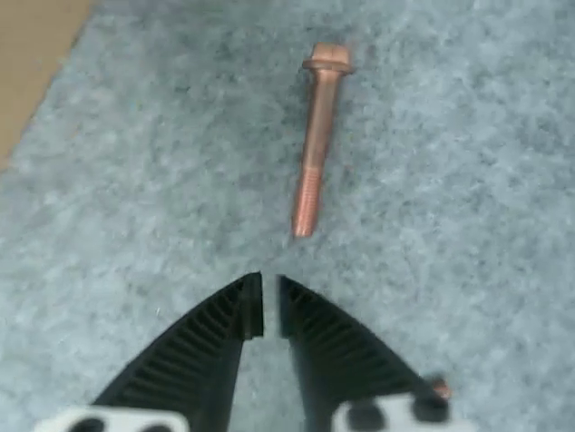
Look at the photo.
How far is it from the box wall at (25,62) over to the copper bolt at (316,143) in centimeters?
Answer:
About 12cm, straight-line.
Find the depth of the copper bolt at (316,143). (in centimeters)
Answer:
16cm, roughly.
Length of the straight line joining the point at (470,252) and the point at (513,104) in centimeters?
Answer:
Approximately 6cm.
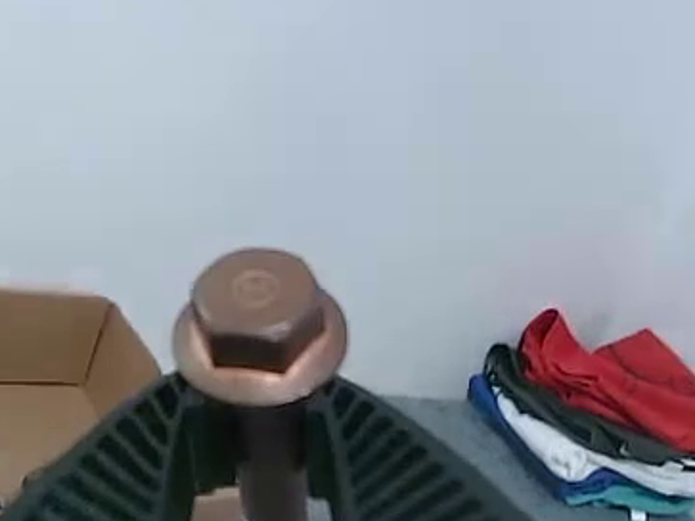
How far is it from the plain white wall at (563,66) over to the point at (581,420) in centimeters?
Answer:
About 28cm, straight-line.
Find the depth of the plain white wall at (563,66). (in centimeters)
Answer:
69cm, roughly.
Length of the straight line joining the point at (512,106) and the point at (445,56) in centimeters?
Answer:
Approximately 8cm.
